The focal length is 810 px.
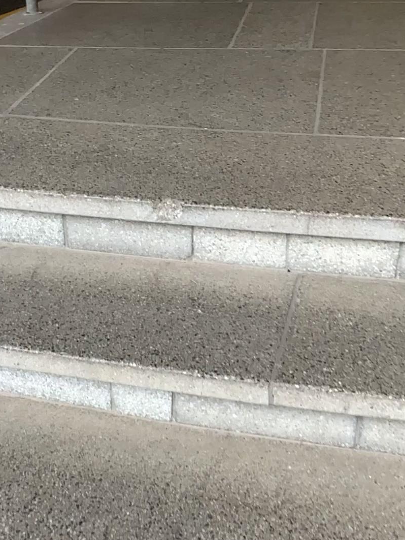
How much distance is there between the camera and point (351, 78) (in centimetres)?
220

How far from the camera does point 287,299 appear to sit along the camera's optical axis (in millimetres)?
1481

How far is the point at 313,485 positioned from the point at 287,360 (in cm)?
20

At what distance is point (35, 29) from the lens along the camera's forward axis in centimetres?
278

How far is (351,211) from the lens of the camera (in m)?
1.47

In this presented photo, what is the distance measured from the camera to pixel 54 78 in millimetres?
2238

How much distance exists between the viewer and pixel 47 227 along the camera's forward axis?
1662 millimetres

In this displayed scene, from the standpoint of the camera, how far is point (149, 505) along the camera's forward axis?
1.23 m

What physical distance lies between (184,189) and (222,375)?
433 mm

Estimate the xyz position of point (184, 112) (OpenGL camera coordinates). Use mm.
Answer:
(-45, 380, -1966)

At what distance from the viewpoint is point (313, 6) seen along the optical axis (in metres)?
3.02

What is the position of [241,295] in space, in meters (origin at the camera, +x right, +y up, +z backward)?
(0.07, -0.05, -1.49)

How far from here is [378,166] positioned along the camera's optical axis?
165 centimetres

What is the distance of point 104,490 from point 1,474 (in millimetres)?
174

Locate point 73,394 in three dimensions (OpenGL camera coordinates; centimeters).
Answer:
(-23, -22, -142)
